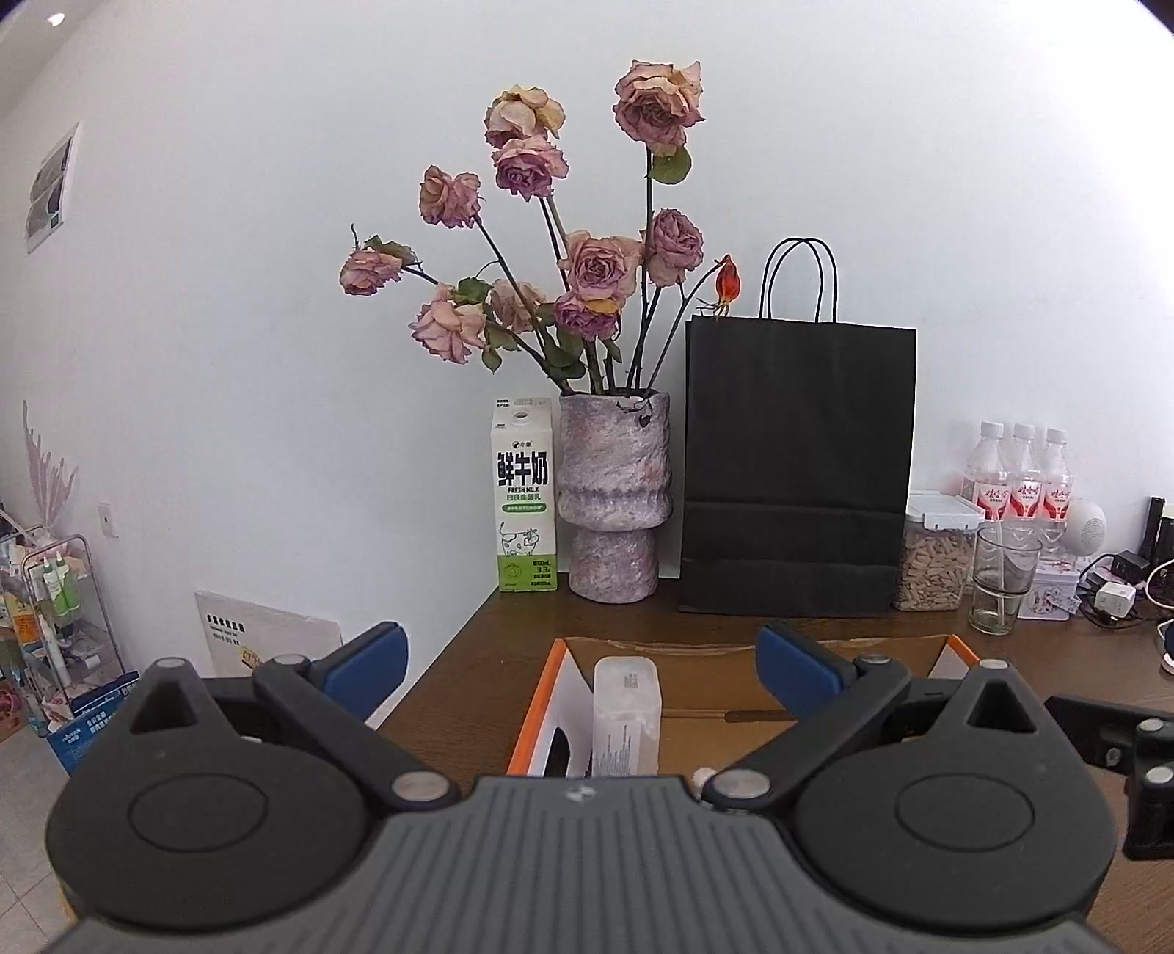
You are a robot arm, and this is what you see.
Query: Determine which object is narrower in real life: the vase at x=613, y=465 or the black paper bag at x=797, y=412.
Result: the vase
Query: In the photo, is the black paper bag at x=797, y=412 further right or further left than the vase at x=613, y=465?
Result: right
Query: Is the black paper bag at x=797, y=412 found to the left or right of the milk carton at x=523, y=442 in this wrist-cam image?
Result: right
